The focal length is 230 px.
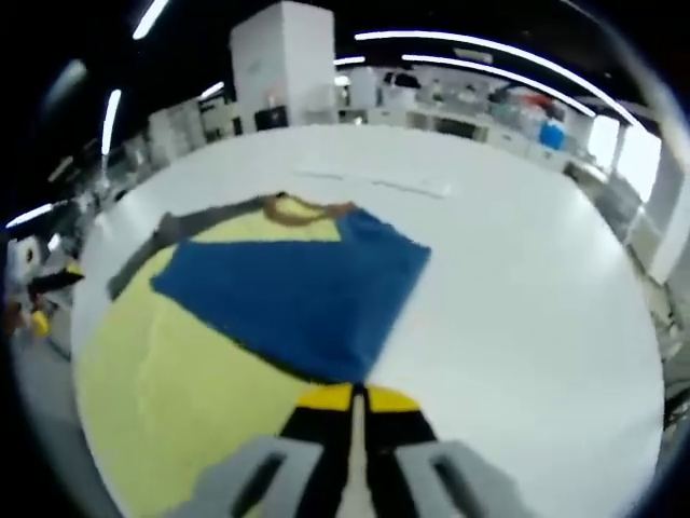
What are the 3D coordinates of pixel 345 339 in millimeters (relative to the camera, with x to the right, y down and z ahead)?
(-5, 39, 143)

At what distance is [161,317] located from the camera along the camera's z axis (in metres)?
0.170

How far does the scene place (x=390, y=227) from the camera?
0.241 m

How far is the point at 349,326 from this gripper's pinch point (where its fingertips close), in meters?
0.035

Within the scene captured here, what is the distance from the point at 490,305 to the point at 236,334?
0.206 metres

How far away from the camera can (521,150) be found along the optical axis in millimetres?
1348

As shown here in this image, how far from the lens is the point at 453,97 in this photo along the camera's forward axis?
11.509 ft

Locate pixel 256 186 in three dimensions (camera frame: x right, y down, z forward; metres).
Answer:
(-0.185, -0.175, 0.374)

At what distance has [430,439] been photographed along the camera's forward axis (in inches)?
2.41

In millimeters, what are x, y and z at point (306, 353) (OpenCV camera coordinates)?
(-31, 49, 141)

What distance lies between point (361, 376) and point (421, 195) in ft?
0.871

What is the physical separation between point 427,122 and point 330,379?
2.940 meters

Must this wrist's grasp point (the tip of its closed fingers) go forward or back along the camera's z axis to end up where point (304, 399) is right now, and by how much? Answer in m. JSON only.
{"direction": "back", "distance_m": 0.039}

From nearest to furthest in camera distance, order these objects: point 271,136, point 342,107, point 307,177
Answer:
point 307,177
point 271,136
point 342,107

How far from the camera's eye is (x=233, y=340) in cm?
15.3

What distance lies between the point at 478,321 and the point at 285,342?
146 millimetres

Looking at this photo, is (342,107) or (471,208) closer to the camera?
(471,208)

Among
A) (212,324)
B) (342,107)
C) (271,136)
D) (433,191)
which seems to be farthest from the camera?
(342,107)

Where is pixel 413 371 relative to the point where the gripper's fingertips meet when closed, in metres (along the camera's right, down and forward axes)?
(0.027, 0.005, 0.007)

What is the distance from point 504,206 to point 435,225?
0.501ft

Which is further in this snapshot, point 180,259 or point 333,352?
point 180,259

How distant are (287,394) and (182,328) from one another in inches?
4.92

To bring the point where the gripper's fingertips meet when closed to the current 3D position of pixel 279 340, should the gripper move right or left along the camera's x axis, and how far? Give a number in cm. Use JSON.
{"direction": "left", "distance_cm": 6.4}

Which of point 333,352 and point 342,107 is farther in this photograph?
point 342,107

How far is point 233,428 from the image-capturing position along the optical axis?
107mm

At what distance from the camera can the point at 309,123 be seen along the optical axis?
2.259m

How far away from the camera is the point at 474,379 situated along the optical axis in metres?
0.125
